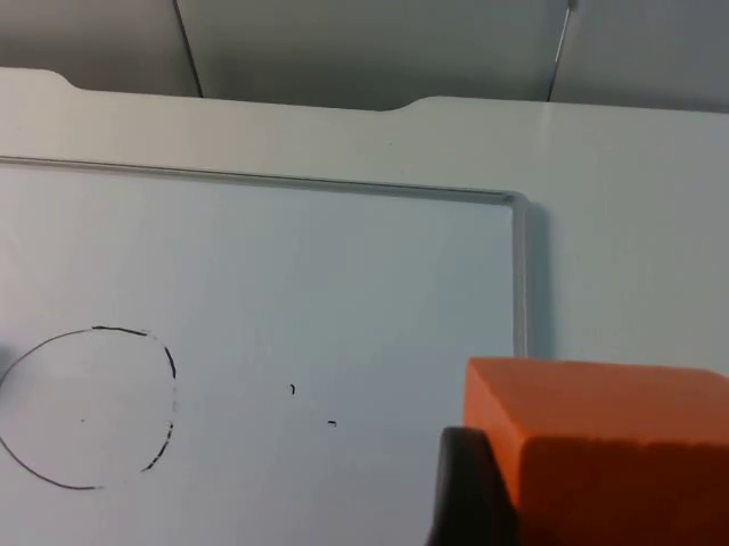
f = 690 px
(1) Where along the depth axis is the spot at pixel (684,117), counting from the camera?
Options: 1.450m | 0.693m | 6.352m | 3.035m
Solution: 0.693m
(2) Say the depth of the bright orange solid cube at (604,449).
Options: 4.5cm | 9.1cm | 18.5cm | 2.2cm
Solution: 9.1cm
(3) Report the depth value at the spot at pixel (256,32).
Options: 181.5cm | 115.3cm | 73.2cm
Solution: 73.2cm
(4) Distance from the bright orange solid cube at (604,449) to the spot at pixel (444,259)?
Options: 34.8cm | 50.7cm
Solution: 50.7cm
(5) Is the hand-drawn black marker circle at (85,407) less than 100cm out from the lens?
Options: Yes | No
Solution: Yes
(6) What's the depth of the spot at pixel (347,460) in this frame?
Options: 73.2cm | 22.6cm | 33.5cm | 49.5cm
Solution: 49.5cm
